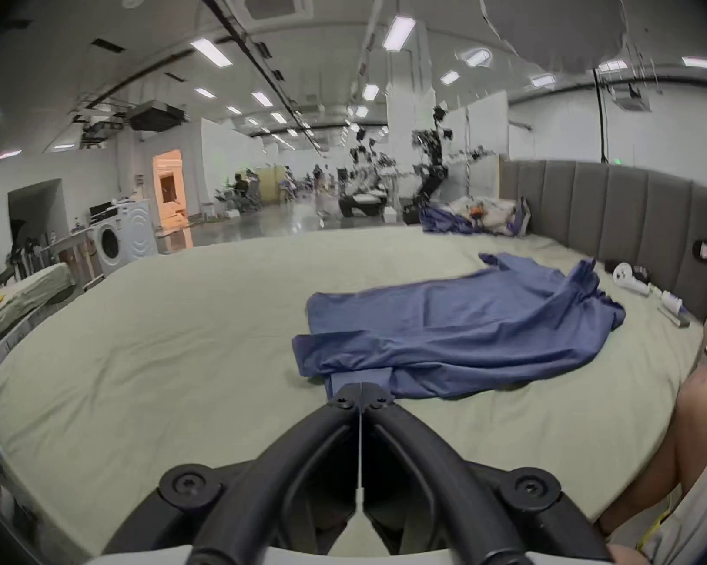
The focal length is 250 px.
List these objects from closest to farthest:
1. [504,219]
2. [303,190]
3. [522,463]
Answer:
[522,463] → [504,219] → [303,190]

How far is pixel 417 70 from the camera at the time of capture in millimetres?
4548

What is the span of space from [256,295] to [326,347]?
0.958 ft

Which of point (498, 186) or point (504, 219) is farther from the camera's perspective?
point (498, 186)

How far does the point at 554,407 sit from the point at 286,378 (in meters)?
0.323

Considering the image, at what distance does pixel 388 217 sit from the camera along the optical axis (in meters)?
3.587

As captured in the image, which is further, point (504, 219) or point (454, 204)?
point (454, 204)

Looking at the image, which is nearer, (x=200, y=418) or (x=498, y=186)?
(x=200, y=418)

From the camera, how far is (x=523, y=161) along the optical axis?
2.848 ft

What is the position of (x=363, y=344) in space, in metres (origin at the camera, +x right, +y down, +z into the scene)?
(0.011, 0.076, 0.294)

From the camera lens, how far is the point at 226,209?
5916mm

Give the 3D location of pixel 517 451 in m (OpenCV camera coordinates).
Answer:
(0.152, 0.159, 0.161)

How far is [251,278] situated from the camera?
61.2 centimetres

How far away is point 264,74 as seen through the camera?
449.1cm

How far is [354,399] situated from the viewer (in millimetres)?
96

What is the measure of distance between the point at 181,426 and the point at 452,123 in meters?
4.419

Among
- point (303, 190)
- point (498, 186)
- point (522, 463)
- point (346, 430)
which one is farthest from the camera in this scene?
point (303, 190)

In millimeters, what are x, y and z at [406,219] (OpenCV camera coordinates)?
(608, -723, 2737)

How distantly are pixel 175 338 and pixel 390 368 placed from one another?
14.71 inches

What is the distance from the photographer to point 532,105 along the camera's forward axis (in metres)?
5.280

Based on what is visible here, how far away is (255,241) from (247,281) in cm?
47.8

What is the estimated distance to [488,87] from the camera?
17.580 feet

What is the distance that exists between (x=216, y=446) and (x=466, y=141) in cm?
398.7
